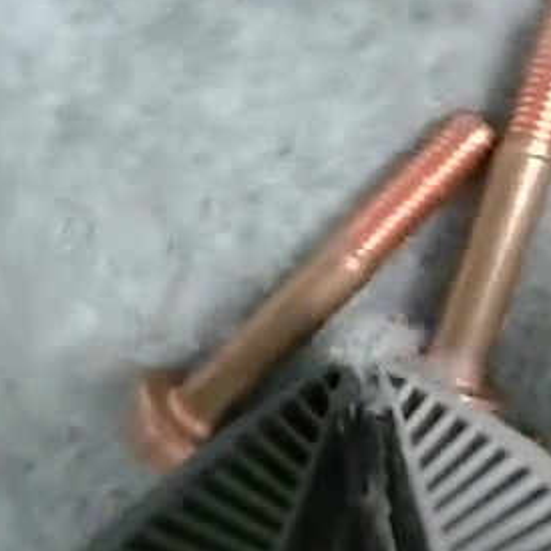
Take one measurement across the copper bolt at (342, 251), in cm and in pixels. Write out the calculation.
Physical size ≈ 7.5 cm
Opposite edges: (137, 445), (481, 121)
Size in pixels = √((481 - 137)² + (445 - 121)²) = 473 px
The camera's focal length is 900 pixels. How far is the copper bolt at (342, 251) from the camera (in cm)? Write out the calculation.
Depth = focal length · physical size / size in pixels = 900 · 7.5 / 473 = 14.3 cm
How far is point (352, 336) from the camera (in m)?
0.151
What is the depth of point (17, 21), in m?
0.159
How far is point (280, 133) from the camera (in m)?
0.153
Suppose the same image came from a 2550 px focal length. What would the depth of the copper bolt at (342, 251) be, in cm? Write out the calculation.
Depth = focal length · physical size / size in pixels = 2550 · 7.5 / 473 = 40.4 cm
